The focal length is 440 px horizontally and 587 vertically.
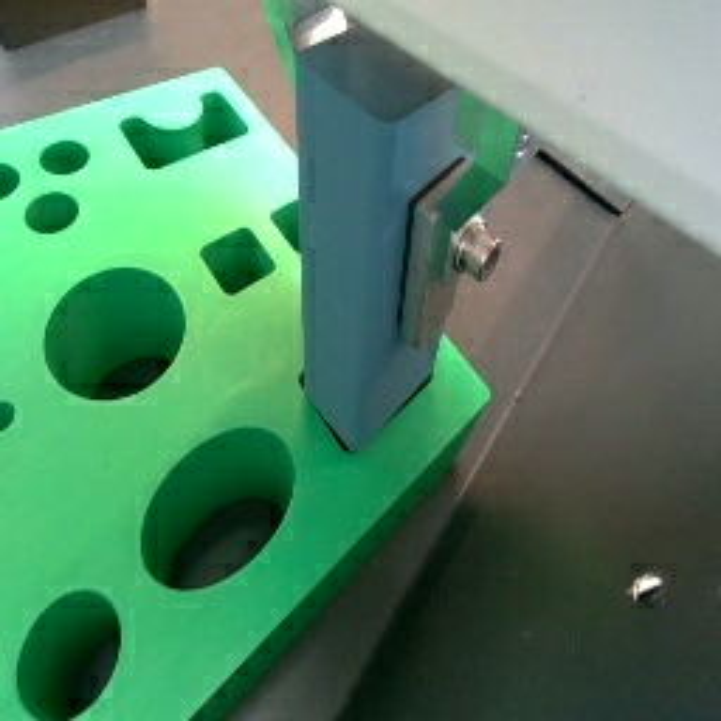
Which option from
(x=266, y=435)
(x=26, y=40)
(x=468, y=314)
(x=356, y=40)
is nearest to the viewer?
(x=356, y=40)

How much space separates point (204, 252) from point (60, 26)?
0.894 ft

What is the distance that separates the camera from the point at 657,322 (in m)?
0.183

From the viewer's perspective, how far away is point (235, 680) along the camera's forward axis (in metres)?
0.140

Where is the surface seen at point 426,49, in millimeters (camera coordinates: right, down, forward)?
(12, -39, 72)

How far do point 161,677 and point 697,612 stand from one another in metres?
0.135

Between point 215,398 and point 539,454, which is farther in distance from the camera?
point 539,454

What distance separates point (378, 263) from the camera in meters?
0.121

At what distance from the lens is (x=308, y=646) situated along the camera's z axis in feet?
0.595

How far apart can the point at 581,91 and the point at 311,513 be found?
0.418 ft

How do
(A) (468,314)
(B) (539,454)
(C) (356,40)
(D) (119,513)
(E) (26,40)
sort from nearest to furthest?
1. (C) (356,40)
2. (D) (119,513)
3. (B) (539,454)
4. (A) (468,314)
5. (E) (26,40)

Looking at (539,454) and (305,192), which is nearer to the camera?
(305,192)

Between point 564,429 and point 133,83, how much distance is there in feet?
1.163

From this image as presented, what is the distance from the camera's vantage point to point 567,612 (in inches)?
4.54

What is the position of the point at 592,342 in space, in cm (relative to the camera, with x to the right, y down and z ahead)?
(12.5, -0.8, 22.8)

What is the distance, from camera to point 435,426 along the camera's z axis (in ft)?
0.602

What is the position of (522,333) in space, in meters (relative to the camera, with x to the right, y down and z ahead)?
(0.111, -0.015, 0.286)

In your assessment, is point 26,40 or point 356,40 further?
point 26,40

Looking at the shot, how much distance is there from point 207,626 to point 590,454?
0.455 ft

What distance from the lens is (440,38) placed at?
0.228 ft

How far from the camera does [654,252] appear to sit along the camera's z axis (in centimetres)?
23.7

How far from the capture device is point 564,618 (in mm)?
115
